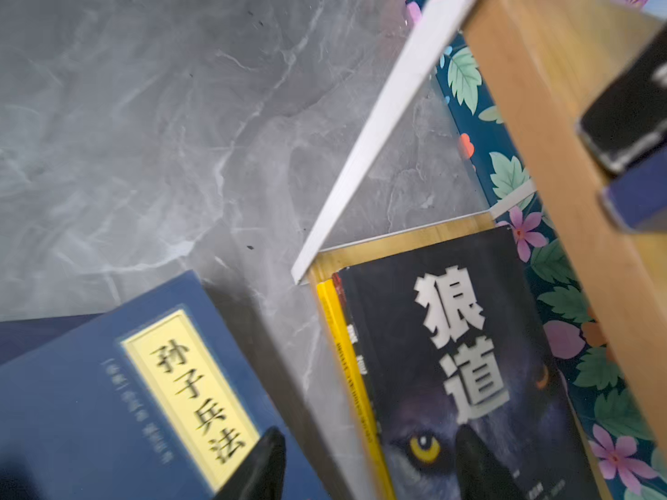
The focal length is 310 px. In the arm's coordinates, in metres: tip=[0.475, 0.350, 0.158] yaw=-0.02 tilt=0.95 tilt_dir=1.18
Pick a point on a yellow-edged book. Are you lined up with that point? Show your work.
Yellow-edged book: at (347, 351)
Going straight down, the gripper lands at: (270, 418)
Gap right in the picture ~ 0.033 m
Gap up in the picture ~ 0.037 m
Picture right, in the arm's axes = (cos(yaw), sin(yaw)) = (cos(-0.02), sin(-0.02)) = (1.000, -0.020)
Picture up, in the arm's axes = (-sin(yaw), cos(yaw)) = (0.020, 1.000)
Move = gap right * picture right + gap up * picture up = 0.033 * (1.000, -0.020) + 0.037 * (0.020, 1.000) = (0.034, 0.036) m
New position = tip + move = (0.475, 0.350) + (0.034, 0.036) = (0.509, 0.386) m
Distance to move = sqrt(0.034**2 + 0.036**2) = 0.050 m
Lined up (within 0.02 m)? 0.050 >= 0.02, so no
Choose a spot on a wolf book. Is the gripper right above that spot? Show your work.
Wolf book: at (468, 380)
Going straight down, the gripper lands at: (270, 418)
Gap right in the picture ~ 0.115 m
Gap up in the picture ~ 0.021 m
Picture right, in the arm's axes = (cos(yaw), sin(yaw)) = (cos(-0.02), sin(-0.02)) = (1.000, -0.020)
Picture up, in the arm's axes = (-sin(yaw), cos(yaw)) = (0.020, 1.000)
Move = gap right * picture right + gap up * picture up = 0.115 * (1.000, -0.020) + 0.021 * (0.020, 1.000) = (0.115, 0.019) m
New position = tip + move = (0.475, 0.350) + (0.115, 0.019) = (0.590, 0.369) m
Distance to move = sqrt(0.115**2 + 0.019**2) = 0.117 m
Lined up (within 0.02 m)? 0.117 >= 0.02, so no
